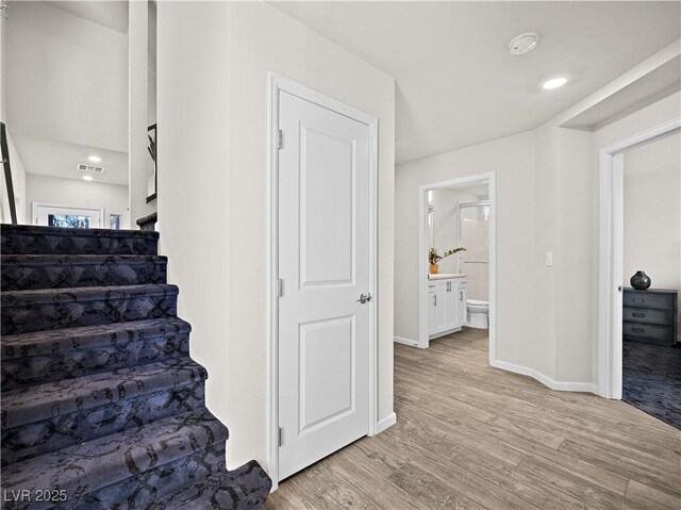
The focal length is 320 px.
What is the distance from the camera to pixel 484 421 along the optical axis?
7.98 feet

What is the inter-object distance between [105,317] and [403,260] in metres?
3.52

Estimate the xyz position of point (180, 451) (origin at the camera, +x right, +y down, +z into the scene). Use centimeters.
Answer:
(-69, 84, 138)

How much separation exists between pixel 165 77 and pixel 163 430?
240 cm

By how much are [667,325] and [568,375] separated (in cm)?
240

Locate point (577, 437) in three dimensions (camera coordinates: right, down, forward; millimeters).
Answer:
(1635, 1256, 2217)

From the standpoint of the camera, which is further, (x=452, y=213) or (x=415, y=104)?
(x=452, y=213)

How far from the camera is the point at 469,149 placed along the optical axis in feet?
12.8

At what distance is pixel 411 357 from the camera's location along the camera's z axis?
13.0 ft

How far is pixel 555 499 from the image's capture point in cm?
164

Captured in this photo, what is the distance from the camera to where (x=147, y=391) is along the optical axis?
1.52 metres

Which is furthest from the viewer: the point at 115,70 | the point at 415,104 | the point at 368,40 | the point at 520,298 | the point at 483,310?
the point at 483,310

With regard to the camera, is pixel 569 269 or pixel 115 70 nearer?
pixel 569 269

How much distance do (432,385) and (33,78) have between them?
5.64 m

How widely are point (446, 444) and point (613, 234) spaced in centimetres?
232

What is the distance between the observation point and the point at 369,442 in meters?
2.13

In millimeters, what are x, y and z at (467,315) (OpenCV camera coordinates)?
(2219, 1058, 5602)

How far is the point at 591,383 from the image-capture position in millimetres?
2957

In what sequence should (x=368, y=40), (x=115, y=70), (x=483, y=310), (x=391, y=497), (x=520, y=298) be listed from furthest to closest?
(x=483, y=310)
(x=115, y=70)
(x=520, y=298)
(x=368, y=40)
(x=391, y=497)

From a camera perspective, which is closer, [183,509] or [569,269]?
[183,509]

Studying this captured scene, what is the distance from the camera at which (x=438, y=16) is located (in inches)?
70.4

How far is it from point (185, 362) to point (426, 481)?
58.7 inches

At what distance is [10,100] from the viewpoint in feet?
12.0
